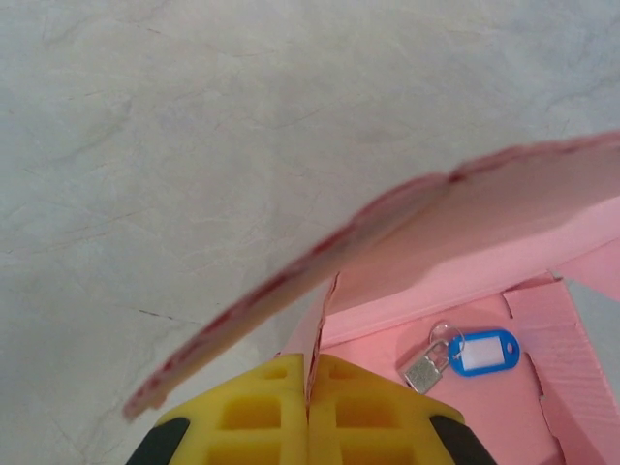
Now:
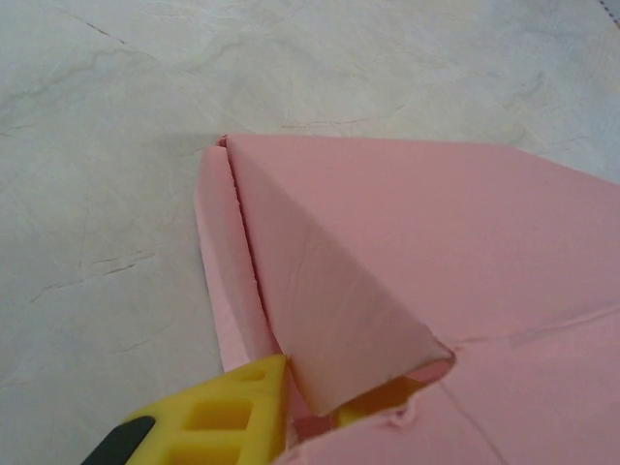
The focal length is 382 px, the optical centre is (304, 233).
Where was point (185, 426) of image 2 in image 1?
on the gripper
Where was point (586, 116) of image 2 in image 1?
out of view
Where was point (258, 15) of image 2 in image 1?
[280, 225]
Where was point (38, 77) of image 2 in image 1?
[114, 389]
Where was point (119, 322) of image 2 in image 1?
out of view
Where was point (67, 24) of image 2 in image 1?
[125, 319]
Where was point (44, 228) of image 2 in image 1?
out of view
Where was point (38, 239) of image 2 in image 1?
out of view
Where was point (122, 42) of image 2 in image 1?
[170, 318]
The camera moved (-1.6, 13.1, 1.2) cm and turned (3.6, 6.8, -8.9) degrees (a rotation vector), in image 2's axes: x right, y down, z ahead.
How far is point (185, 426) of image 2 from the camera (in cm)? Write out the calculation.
Same point in image 1: it moves with the camera, so can't triangulate
Estimated depth ≈ 6.3 cm
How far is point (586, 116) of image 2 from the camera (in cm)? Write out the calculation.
Same point in image 1: out of view, so can't triangulate
Estimated depth ≈ 33.4 cm
